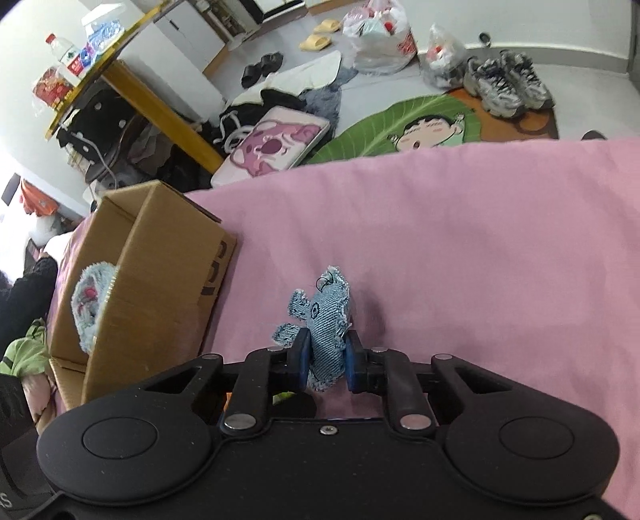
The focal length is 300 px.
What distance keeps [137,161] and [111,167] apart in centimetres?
17.0

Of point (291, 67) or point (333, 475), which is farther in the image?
point (291, 67)

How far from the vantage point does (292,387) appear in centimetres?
9.1

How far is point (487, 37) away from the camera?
2.286ft

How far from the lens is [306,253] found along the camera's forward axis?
0.217 metres

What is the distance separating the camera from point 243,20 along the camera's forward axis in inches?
80.02

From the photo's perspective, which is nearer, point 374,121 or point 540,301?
point 540,301

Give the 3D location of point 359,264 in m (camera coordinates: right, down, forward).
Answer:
(0.019, 0.000, 0.193)

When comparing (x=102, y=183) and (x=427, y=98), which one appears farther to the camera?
(x=102, y=183)

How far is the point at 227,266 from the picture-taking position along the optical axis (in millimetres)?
251

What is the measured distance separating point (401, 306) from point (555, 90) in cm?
103.4

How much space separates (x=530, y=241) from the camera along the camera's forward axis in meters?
0.144

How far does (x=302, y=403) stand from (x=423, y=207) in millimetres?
140

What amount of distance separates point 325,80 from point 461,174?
1.196 metres

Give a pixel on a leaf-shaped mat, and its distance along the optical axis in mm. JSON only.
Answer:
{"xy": [400, 132], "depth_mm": 830}

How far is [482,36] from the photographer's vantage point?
0.703 metres

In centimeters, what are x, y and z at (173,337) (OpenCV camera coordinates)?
(-11.9, 5.6, 20.0)

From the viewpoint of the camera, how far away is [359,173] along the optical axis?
224 millimetres
